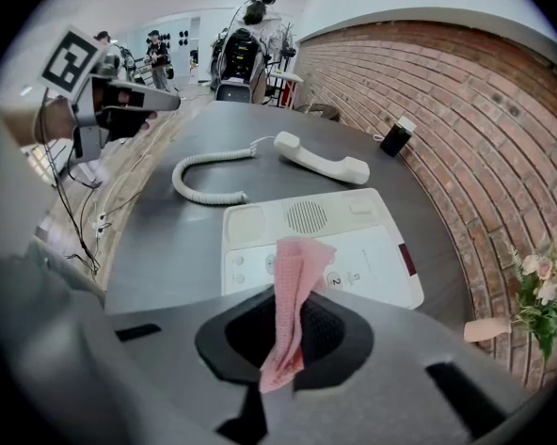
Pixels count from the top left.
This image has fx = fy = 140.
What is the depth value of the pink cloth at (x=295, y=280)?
0.09 metres
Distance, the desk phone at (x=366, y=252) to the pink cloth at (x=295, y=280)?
0.10 metres
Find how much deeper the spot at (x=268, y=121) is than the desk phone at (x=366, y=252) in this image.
0.22 metres
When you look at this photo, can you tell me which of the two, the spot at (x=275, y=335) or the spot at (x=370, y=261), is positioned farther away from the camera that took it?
The spot at (x=370, y=261)
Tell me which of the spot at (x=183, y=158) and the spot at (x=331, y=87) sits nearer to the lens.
The spot at (x=183, y=158)
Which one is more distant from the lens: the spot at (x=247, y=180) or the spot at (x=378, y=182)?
The spot at (x=378, y=182)
